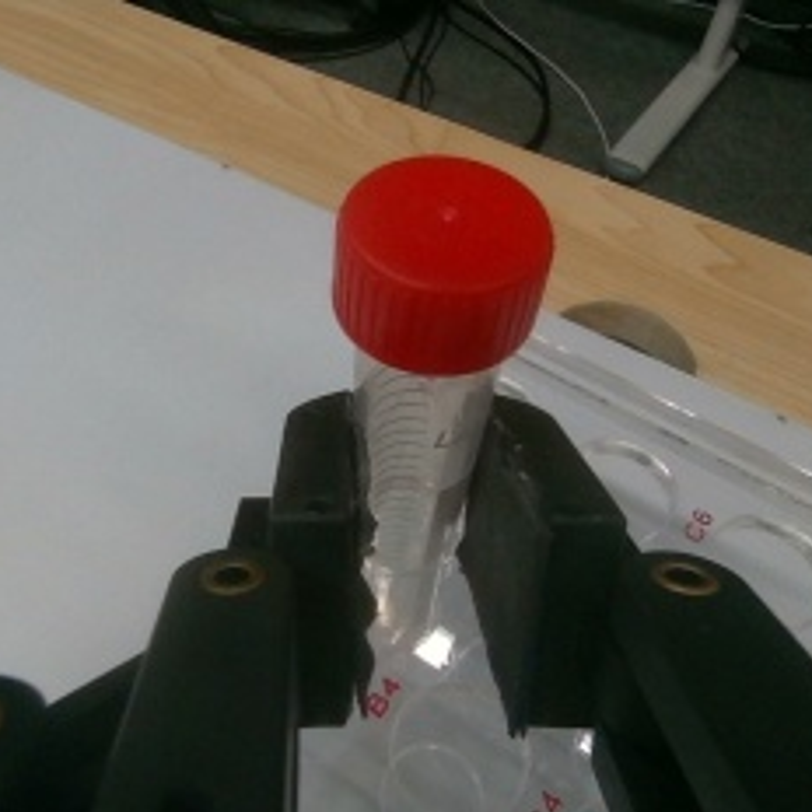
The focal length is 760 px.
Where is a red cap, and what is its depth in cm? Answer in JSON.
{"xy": [446, 225], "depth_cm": 5.9}
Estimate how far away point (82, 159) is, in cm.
28.5
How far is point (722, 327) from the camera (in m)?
0.260
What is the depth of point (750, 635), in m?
0.062
